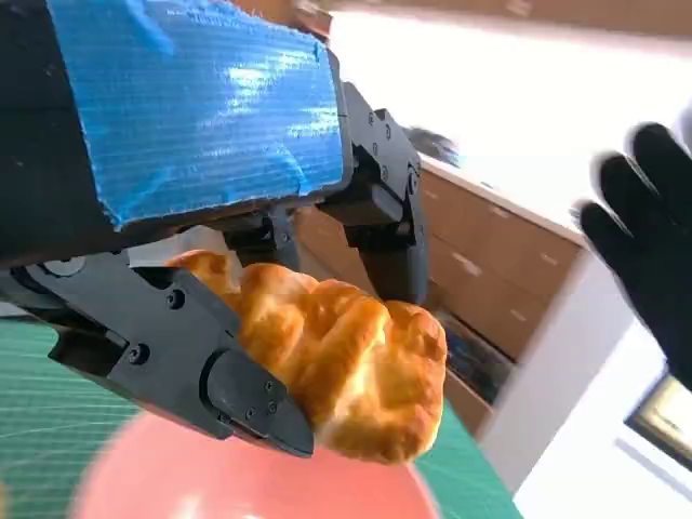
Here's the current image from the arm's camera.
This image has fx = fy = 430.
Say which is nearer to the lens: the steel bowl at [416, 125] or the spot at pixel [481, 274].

Not visible

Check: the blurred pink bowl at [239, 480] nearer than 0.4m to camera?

Yes

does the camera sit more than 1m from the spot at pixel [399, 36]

Yes

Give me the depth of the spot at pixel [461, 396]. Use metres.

1.54m

